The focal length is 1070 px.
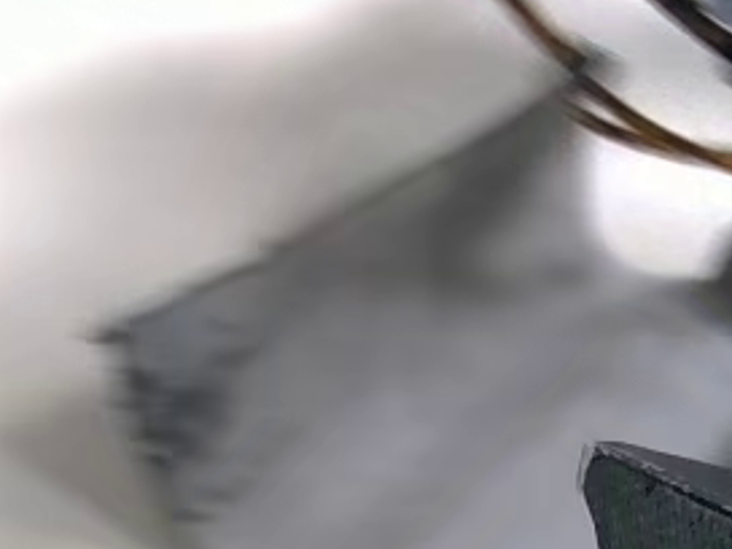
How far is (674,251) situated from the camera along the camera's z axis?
0.289m

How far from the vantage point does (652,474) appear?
0.320 ft

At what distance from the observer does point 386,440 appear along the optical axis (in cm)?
21.4

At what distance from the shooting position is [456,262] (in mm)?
256

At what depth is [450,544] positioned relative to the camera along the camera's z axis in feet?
0.642

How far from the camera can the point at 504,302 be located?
258mm

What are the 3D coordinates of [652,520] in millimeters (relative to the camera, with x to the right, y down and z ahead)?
(24, 22, 96)

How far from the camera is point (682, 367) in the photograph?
252mm

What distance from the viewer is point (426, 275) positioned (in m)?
0.249

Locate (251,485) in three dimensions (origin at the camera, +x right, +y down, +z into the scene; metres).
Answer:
(-0.021, 0.039, 0.196)

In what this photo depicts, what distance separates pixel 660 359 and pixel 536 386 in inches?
1.34

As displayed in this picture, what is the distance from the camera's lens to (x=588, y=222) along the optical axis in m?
0.292

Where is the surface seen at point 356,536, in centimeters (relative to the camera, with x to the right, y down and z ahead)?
(-0.2, 4.8, 19.2)
